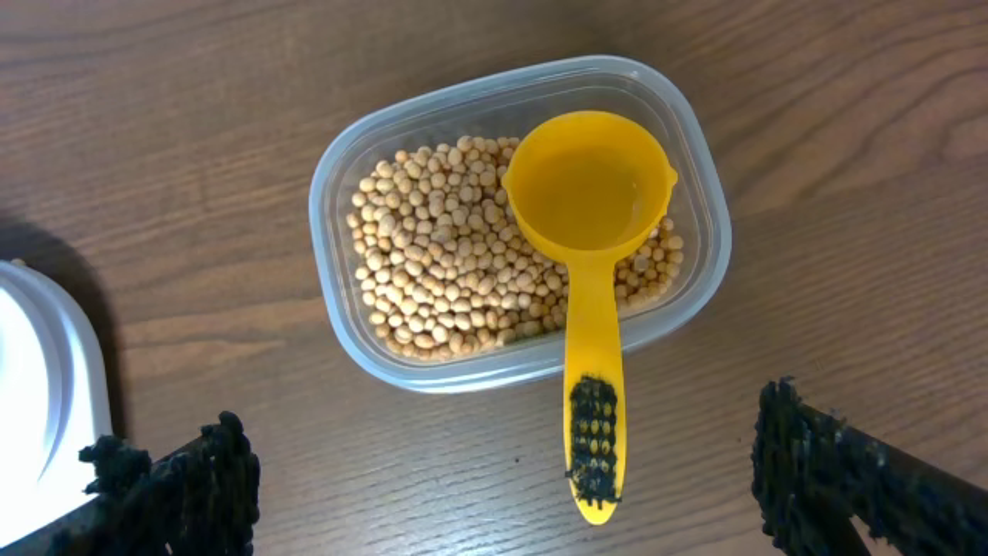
Teleop check — nudging the hand 13 cm forward, would it still be short of the yellow scoop at column 592, row 334?
Answer: no
Estimate how far the yellow scoop at column 592, row 334 sits to the left or right of the gripper tips.
Answer: right: 3.7 cm
